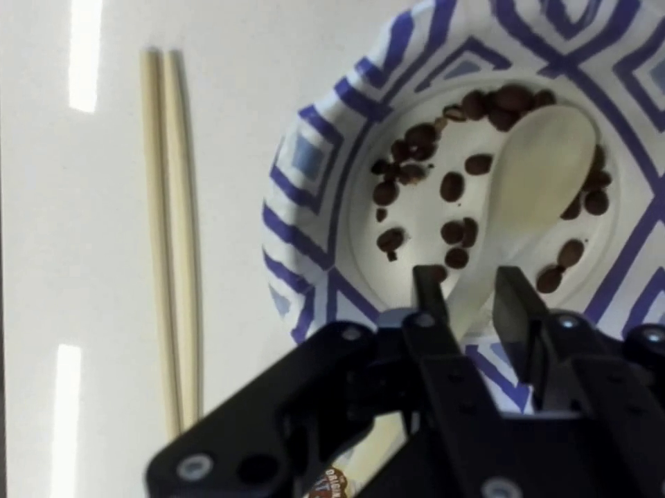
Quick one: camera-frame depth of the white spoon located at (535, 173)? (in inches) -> 6.6 in
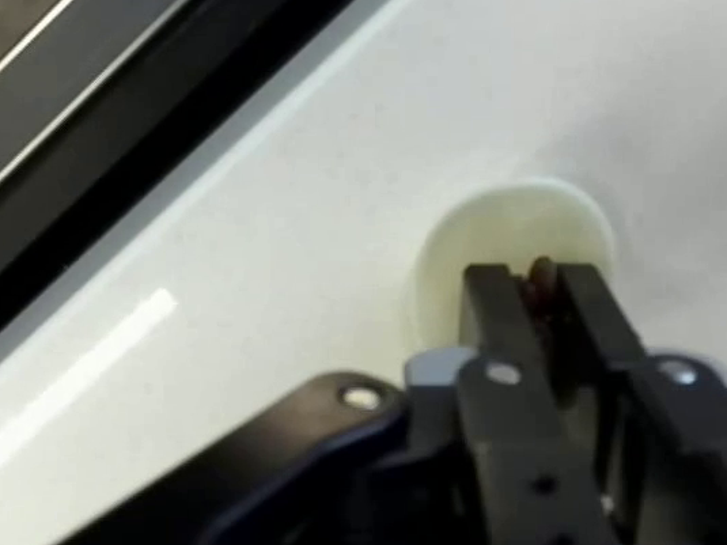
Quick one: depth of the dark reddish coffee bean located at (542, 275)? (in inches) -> 6.7 in
